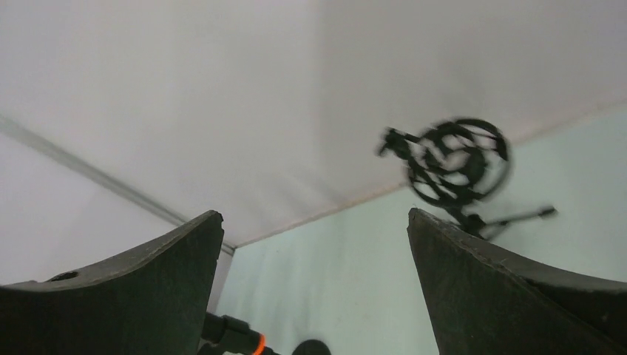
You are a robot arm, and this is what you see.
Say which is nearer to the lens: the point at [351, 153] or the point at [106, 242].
point at [351, 153]
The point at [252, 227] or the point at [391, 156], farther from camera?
point at [252, 227]
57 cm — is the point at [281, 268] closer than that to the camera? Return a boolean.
false
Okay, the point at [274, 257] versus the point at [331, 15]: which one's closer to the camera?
point at [331, 15]
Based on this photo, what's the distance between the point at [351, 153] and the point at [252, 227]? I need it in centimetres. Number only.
45.9
